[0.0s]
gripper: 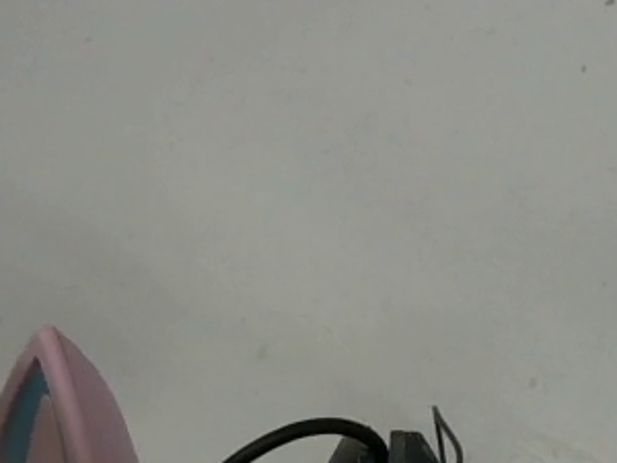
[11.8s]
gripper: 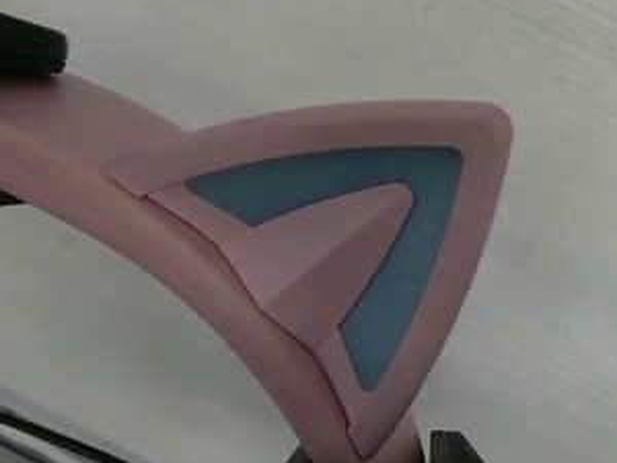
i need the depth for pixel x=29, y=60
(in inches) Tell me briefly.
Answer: It's 4.7 in away.
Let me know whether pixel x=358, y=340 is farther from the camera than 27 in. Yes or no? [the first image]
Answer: no
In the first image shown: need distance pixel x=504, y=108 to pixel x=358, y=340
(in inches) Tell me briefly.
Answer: The distance is about 6.2 in.
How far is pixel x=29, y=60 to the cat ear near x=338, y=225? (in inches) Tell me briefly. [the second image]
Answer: Best guess: 2.0 in.
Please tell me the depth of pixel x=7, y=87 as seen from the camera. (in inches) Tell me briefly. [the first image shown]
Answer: Around 21.4 in.
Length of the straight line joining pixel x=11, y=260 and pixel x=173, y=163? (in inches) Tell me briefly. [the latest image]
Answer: approx 11.1 in
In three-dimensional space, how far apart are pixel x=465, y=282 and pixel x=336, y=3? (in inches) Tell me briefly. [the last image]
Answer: Close to 8.9 in.
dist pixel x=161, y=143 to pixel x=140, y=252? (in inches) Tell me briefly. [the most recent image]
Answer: Best guess: 0.6 in.
